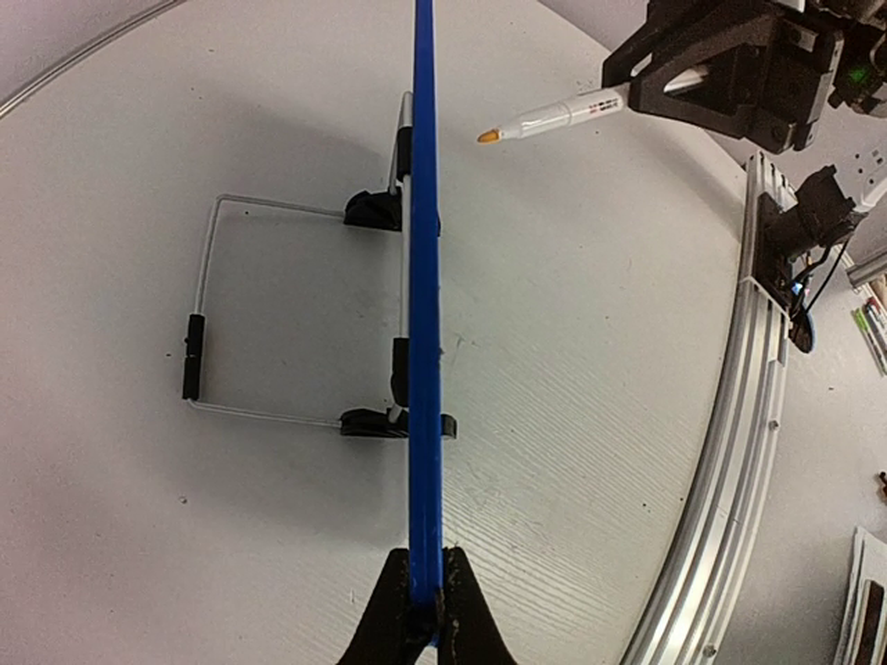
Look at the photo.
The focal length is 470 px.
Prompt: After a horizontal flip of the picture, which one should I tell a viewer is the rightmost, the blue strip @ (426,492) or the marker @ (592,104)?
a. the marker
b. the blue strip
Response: b. the blue strip

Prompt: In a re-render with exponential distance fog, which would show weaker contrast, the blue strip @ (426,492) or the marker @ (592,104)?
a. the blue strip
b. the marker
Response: b. the marker

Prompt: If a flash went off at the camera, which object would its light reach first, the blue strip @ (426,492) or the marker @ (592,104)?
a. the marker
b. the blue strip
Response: b. the blue strip

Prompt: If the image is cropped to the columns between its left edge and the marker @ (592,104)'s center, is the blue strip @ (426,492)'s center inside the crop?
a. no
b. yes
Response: b. yes

